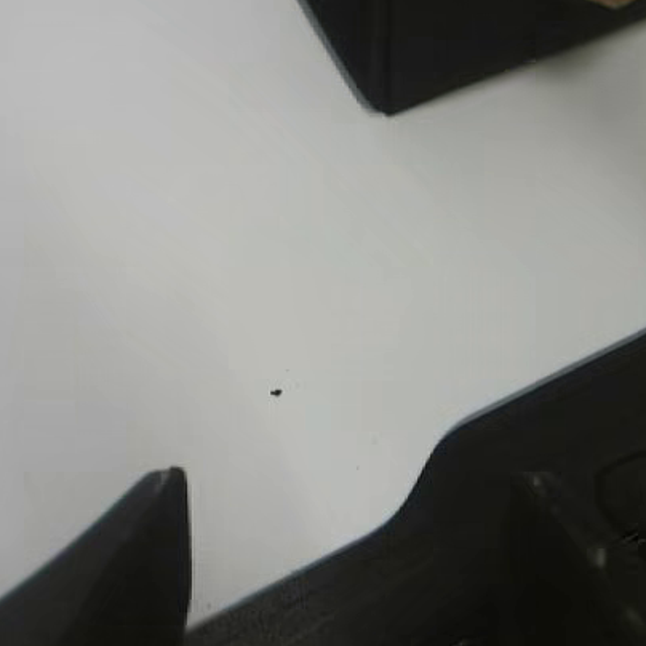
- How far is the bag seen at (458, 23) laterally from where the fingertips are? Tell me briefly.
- 5.5 centimeters right, approximately.
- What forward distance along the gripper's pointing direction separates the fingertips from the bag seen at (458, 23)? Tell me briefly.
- Something like 29.4 centimeters.
